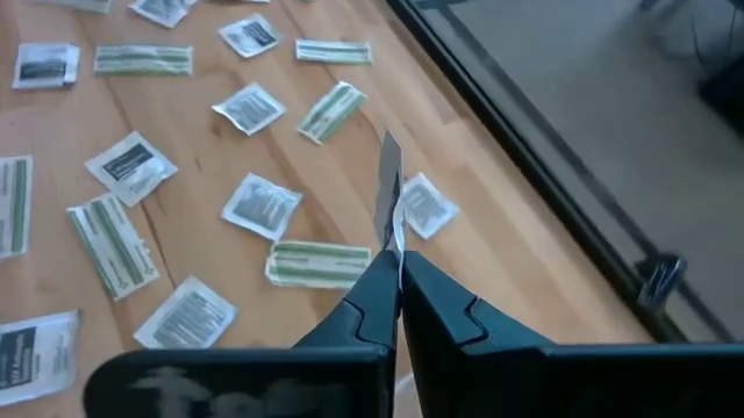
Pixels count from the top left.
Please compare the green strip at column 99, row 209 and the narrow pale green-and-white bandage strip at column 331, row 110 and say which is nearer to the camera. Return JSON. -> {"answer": "green strip"}
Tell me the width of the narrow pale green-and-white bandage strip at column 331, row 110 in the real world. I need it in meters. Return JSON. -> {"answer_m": 0.035}
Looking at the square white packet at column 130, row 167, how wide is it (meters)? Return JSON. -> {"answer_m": 0.051}
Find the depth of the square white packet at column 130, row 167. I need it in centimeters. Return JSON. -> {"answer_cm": 33.0}
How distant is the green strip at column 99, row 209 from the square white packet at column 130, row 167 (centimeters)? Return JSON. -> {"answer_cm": 4.4}
